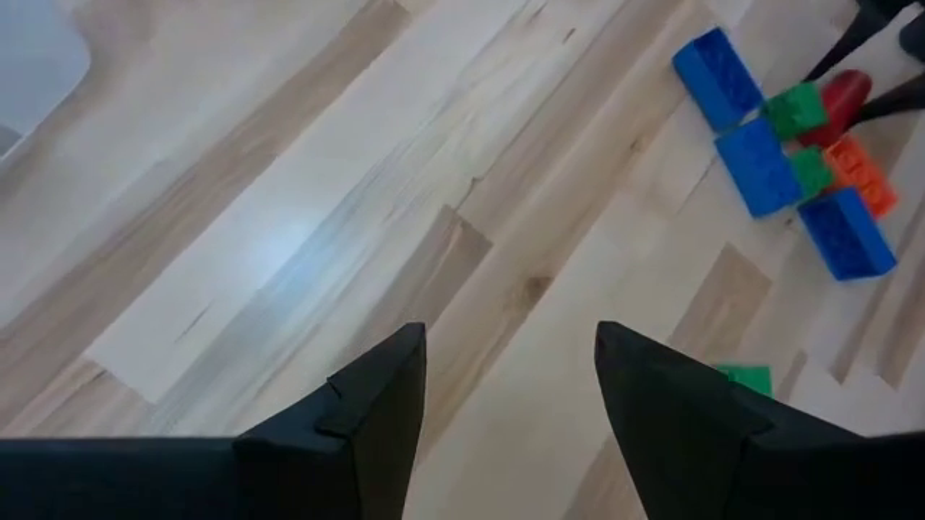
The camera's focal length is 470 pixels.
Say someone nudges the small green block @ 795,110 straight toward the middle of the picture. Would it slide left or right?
left
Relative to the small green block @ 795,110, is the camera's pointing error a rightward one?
no
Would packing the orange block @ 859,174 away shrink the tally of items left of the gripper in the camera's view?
no
